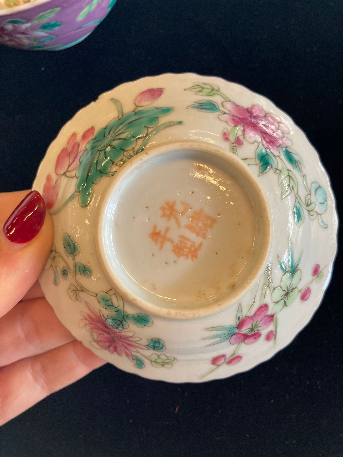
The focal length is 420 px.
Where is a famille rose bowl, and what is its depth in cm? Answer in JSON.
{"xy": [186, 226], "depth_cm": 12.6}
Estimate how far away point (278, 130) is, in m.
0.136
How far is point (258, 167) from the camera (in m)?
0.125
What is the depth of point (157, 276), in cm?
12.7
